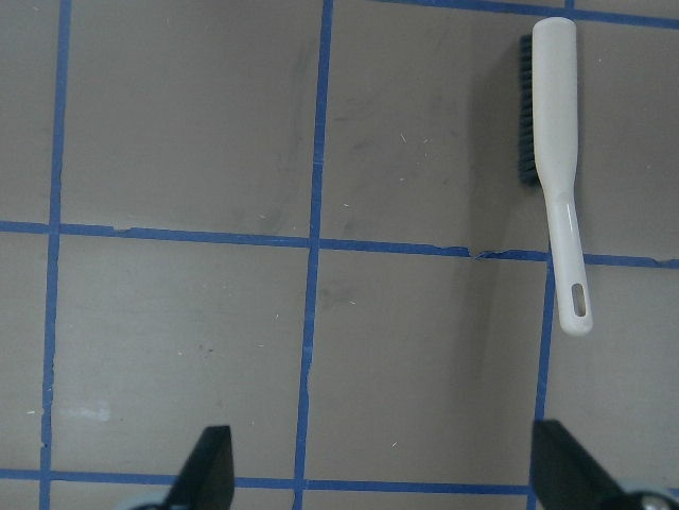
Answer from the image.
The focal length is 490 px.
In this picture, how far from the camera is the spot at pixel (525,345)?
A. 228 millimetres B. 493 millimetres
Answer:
B. 493 millimetres
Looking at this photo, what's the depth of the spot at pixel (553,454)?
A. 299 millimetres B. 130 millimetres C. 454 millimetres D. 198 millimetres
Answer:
B. 130 millimetres
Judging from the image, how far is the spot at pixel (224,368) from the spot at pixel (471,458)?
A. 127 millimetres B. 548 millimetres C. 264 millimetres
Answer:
C. 264 millimetres
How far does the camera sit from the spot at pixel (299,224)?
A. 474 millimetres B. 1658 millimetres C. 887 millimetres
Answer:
A. 474 millimetres
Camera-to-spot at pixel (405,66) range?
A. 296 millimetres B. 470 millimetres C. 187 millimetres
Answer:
B. 470 millimetres
